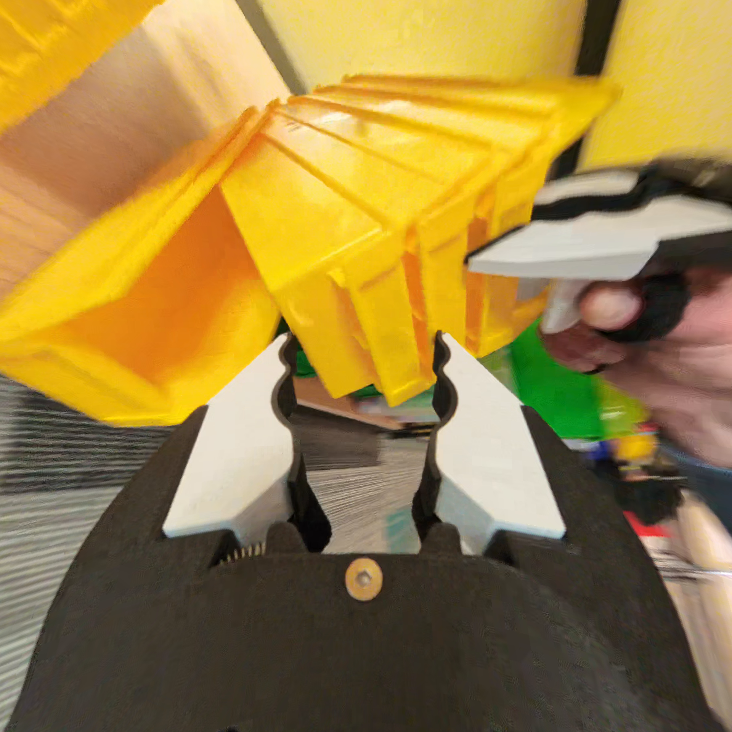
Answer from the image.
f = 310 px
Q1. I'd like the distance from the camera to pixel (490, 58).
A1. roughly 603 millimetres

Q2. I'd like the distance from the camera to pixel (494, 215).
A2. roughly 119 millimetres

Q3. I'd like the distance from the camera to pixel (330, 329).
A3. roughly 137 millimetres

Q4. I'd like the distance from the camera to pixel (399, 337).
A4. roughly 148 millimetres

